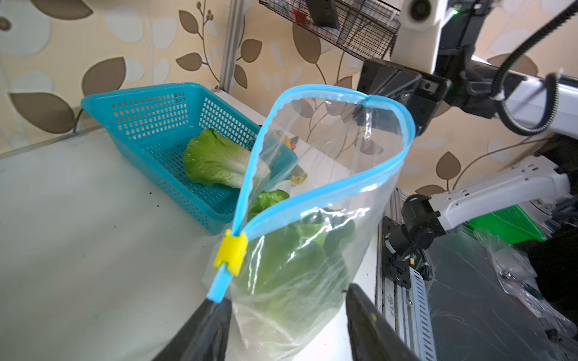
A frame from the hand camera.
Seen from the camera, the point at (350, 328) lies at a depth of 9 cm.
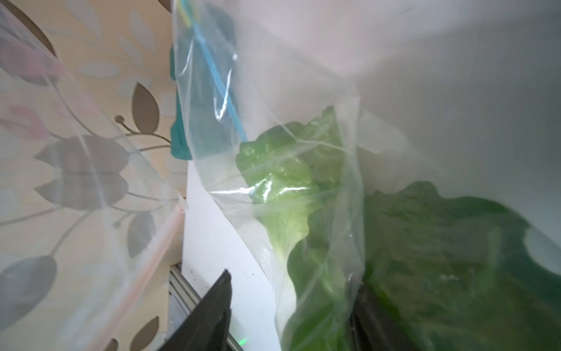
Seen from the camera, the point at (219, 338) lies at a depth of 8 cm.
